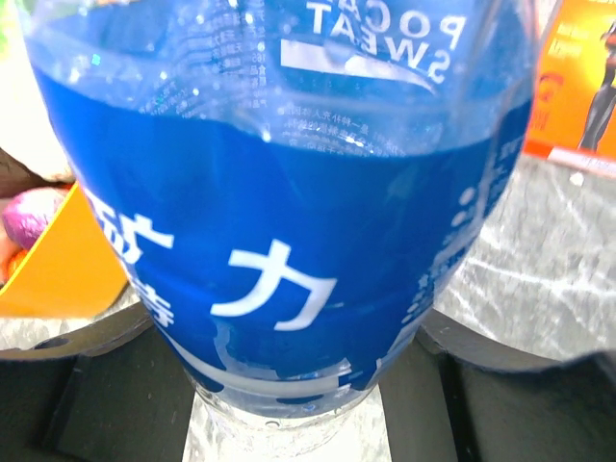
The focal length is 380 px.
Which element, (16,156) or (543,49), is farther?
(543,49)

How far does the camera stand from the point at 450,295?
11.27 inches

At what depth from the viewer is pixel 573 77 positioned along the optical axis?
294 mm

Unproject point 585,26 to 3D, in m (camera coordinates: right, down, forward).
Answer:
(0.229, -0.170, 0.306)

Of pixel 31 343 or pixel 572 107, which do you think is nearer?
pixel 572 107

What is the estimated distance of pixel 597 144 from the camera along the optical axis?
0.271m

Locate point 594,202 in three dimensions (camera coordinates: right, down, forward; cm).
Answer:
(21.6, -2.3, 28.0)

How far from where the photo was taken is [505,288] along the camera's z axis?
278mm

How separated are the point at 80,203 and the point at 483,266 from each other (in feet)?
1.010

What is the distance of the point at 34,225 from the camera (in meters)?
0.278

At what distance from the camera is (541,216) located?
287 millimetres

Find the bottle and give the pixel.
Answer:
[290,242]

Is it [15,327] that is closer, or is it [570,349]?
[570,349]

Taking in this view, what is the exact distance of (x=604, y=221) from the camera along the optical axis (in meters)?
0.274

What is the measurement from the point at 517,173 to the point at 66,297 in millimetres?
384

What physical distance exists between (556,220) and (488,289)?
0.074 m

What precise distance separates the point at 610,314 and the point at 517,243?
0.074 meters

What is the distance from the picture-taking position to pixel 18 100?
0.276 m
